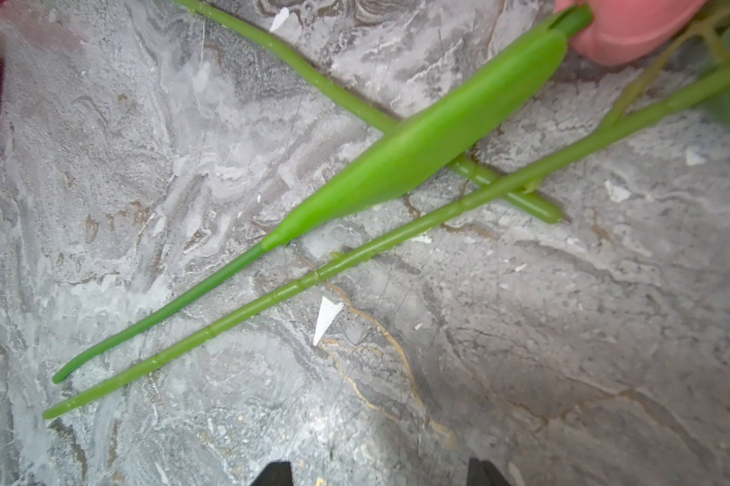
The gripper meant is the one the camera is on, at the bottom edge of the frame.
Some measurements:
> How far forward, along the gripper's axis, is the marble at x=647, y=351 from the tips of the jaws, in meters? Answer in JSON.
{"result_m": 0.017}
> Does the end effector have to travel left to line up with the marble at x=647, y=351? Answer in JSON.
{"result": false}
